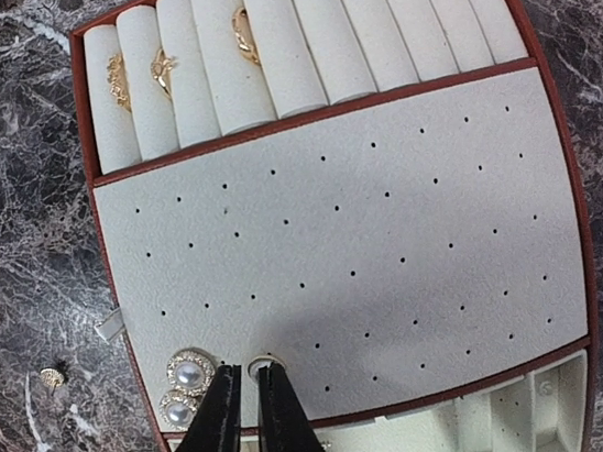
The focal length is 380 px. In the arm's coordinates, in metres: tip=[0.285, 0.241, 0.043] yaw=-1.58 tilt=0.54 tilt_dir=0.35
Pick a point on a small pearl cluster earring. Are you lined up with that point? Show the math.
Small pearl cluster earring: pixel (190, 368)
Where the gripper would land: (255, 369)
Error right in the picture ≈ -0.019 m
Error up in the picture ≈ -0.001 m
Picture right, in the arm's axes = (cos(yaw), sin(yaw)) = (cos(-1.58), sin(-1.58)) = (-0.009, -1.000)
Picture up, in the arm's axes = (-sin(yaw), cos(yaw)) = (1.000, -0.009)
Move = error right * picture right + error up * picture up = -0.019 * (-0.009, -1.000) + (-0.001) * (1.000, -0.009) = (-0.001, 0.019) m
Target = tip + move = (0.285, 0.241) + (-0.001, 0.019) = (0.284, 0.260) m
Length of the move = sqrt((-0.001)^2 + 0.019^2) = 0.019 m
Lined up (within 0.02 m)? 0.019 < 0.02, so yes
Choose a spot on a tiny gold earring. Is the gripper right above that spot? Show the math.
Tiny gold earring: pixel (240, 20)
Where the gripper would land: (255, 369)
Error right in the picture ≈ -0.004 m
Error up in the picture ≈ 0.103 m
Picture right, in the arm's axes = (cos(yaw), sin(yaw)) = (cos(-1.58), sin(-1.58)) = (-0.009, -1.000)
Picture up, in the arm's axes = (-sin(yaw), cos(yaw)) = (1.000, -0.009)
Move = error right * picture right + error up * picture up = -0.004 * (-0.009, -1.000) + 0.103 * (1.000, -0.009) = (0.103, 0.003) m
Target = tip + move = (0.285, 0.241) + (0.103, 0.003) = (0.388, 0.244) m
Length of the move = sqrt(0.103^2 + 0.003^2) = 0.103 m
Lined up (within 0.02 m)? 0.103 >= 0.02, so no
